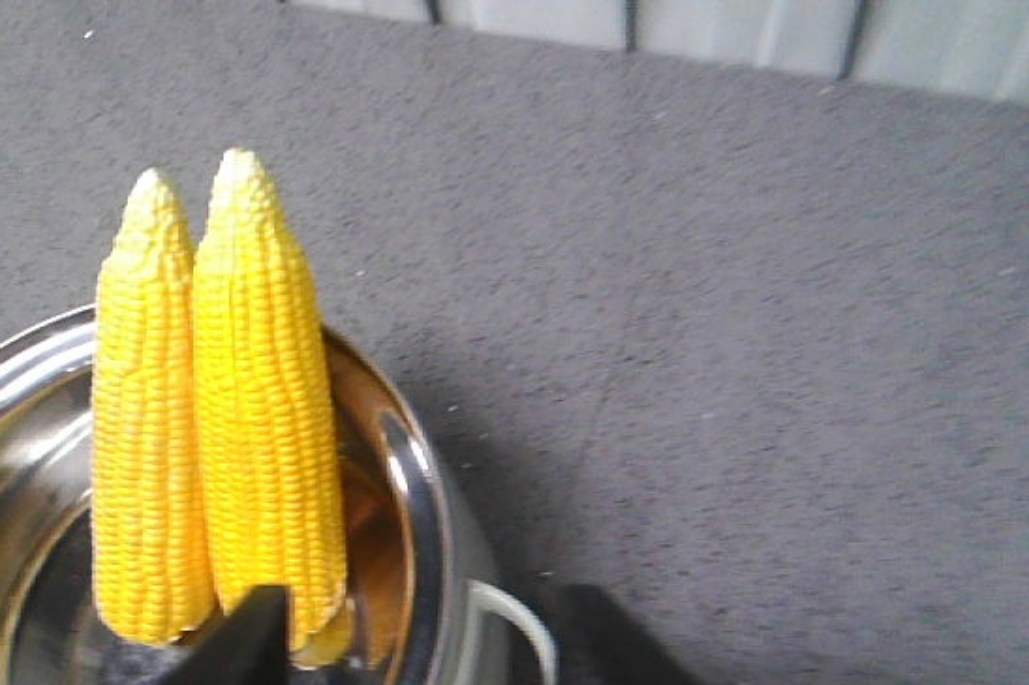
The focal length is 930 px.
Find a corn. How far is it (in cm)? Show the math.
Pixel: (154, 592)
Edge pixels: (128, 199), (158, 643)
Apparent size = sqrt((158 - 128)**2 + (643 - 199)**2) = 445 px
Real size ~ 16.8 cm
Depth = focal length * real size / apparent size = 930 * 16.8 / 445 = 35.1 cm
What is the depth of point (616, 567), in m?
0.423
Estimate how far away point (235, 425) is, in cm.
31.3
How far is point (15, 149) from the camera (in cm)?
63.5
